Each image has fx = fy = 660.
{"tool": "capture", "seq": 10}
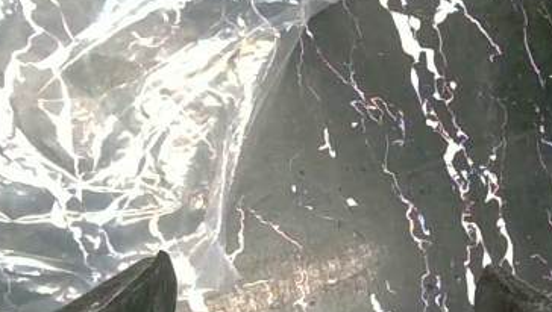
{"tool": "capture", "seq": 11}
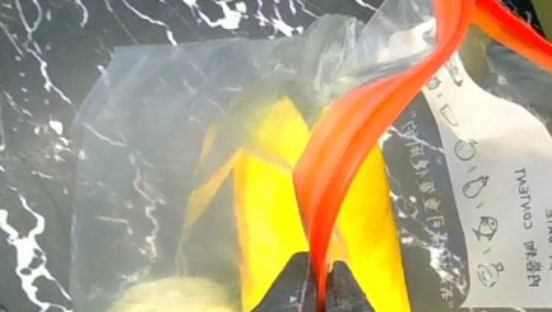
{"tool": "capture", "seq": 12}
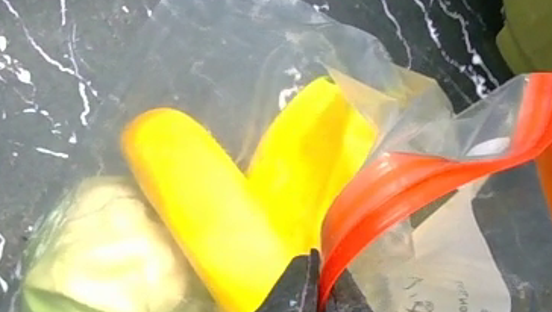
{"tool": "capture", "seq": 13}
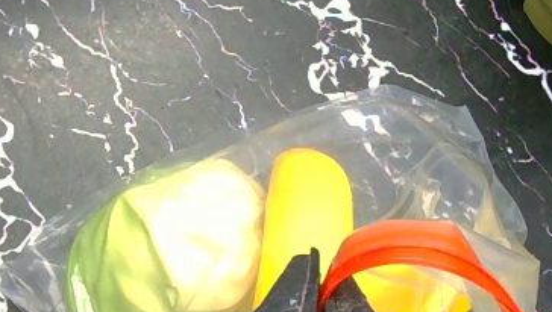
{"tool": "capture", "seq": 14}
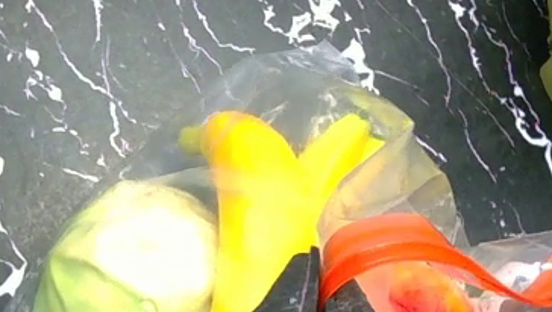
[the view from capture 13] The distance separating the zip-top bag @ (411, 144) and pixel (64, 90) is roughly 19.4 cm.
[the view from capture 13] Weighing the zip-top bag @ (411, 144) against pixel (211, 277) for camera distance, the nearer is pixel (211, 277).
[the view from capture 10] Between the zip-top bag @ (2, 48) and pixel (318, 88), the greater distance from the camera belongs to pixel (318, 88).
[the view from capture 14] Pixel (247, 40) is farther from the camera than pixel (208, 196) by 12.4 cm.
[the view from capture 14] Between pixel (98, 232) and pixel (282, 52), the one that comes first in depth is pixel (98, 232).
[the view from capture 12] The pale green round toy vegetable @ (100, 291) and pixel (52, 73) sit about 15.2 cm from each other.
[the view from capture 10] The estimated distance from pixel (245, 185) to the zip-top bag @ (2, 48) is 12.7 cm.
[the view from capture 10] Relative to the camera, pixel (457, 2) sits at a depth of 39.3 cm.
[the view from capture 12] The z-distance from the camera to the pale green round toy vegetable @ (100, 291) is 26.0 cm.
